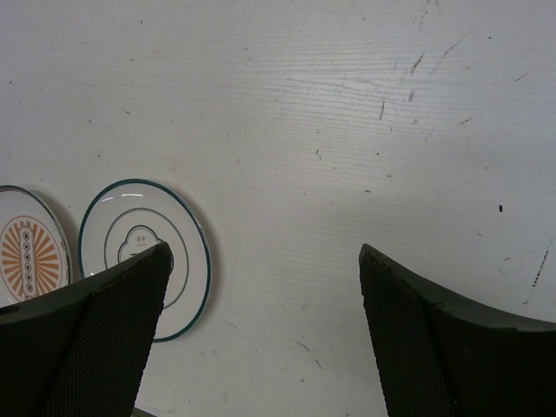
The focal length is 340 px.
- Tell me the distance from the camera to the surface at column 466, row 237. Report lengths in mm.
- Around 276 millimeters.
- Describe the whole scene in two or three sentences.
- Two round, white, dish-like items sit at the left of a pale, scuffed surface, one with a dark green rim and the other with an orange sunburst pattern and cut off by the photo's edge. Two dark gripper fingers reach in from the bottom, and the rest of the surface is mostly bare apart from small marks and specks.
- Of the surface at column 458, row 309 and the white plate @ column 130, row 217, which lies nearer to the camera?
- The surface at column 458, row 309.
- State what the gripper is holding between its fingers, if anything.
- Nothing; the fingers are open.
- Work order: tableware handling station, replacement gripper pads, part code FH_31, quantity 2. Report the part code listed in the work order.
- FH_31
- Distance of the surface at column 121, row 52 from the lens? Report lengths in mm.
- Around 376 millimeters.
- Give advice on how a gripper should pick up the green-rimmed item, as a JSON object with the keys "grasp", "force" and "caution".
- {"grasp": "pinch the rim with one finger above and one below, or across the edge", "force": "gentle but firm", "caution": "keep it level and avoid knocking it against the item beside it"}
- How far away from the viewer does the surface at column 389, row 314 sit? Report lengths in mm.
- Around 108 millimeters.
